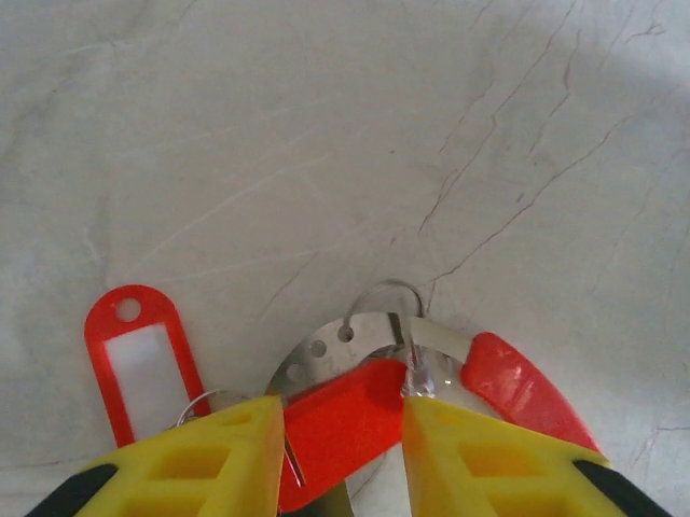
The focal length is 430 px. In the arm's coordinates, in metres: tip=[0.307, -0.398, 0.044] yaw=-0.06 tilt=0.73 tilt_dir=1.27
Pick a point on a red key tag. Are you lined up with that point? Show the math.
Red key tag: pixel (147, 376)
Where the gripper would land if it went straight down: (336, 417)
Offset right in the image ≈ -0.046 m
Offset up in the image ≈ 0.009 m
Image right, in the arm's axes = (cos(yaw), sin(yaw)) = (cos(-0.06), sin(-0.06)) = (0.998, -0.060)
Image up, in the arm's axes = (-sin(yaw), cos(yaw)) = (0.060, 0.998)
Move = offset right × image right + offset up × image up = -0.046 × (0.998, -0.060) + 0.009 × (0.060, 0.998) = (-0.045, 0.012) m
New position = tip + move = (0.307, -0.398) + (-0.045, 0.012) = (0.262, -0.386) m
Distance to move = √((-0.045)² + 0.012²) = 0.047 m
Lined up (within 0.02 m)? 0.047 ≥ 0.02, so no
